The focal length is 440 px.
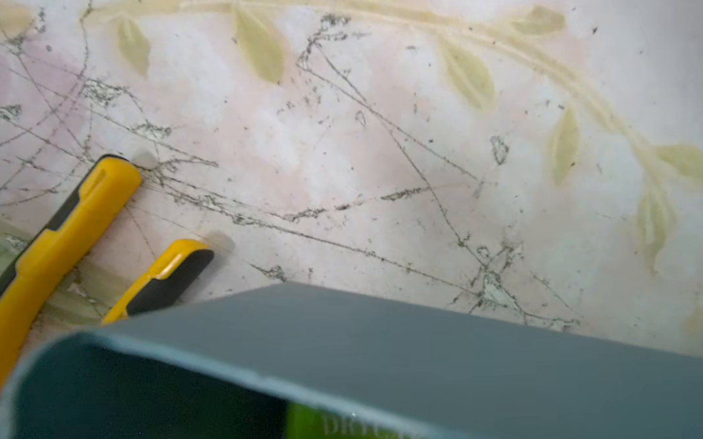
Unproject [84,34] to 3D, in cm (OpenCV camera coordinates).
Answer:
(-9.9, -6.4, 18.7)

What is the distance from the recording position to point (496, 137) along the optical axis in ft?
0.526

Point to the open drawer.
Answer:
(598, 396)

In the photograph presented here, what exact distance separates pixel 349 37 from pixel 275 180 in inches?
2.22

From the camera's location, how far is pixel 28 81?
0.191m

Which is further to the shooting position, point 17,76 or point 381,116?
point 17,76

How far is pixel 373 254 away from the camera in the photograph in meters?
0.167

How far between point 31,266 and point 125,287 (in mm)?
30

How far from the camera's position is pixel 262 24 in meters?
0.176

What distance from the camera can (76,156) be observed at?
18.8cm

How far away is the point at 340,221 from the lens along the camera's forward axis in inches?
6.67

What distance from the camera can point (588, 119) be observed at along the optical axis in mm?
155

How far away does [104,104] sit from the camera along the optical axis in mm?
186

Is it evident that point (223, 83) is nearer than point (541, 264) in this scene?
No

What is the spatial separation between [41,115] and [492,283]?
0.184 m

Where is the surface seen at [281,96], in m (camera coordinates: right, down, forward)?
(-0.025, -0.042, 0.174)
